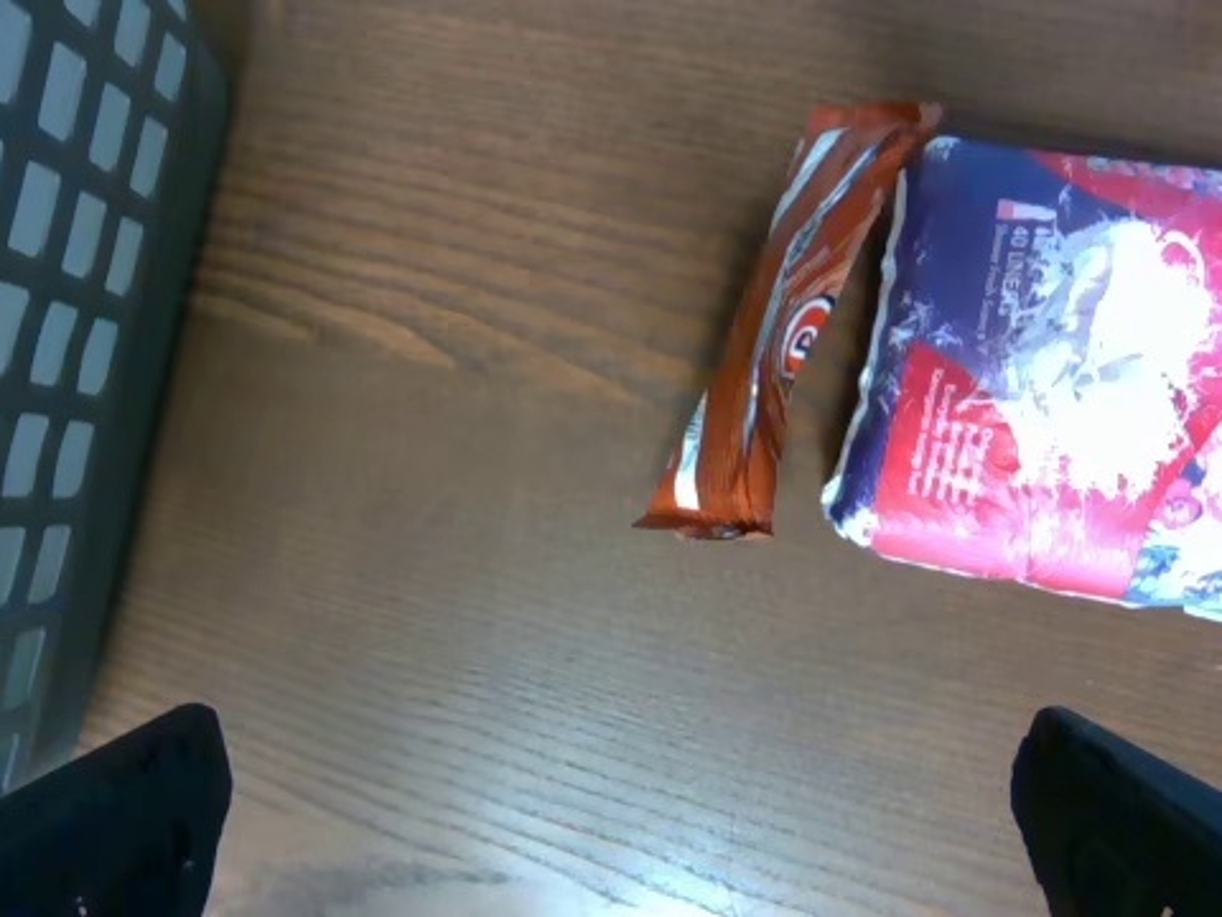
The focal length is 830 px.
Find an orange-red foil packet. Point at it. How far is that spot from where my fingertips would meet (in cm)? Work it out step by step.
Where the fingertips would meet: at (611, 754), depth ≈ 9.5 cm
Orange-red foil packet: at (716, 495), depth ≈ 26.8 cm
Forward = object depth - fingertip depth = 26.8 - 9.5 = 17.3 cm
Right of the fingertips ≈ 3.2 cm
Down from the fingertips ≈ -2.3 cm
Distance = sqrt(forward^2 + right^2 + down^2) = sqrt(17.3^2 + 3.2^2 + (-2.3)^2) = 17.7 cm
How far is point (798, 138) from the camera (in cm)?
32.1
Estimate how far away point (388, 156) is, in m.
0.341
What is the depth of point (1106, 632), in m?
0.290
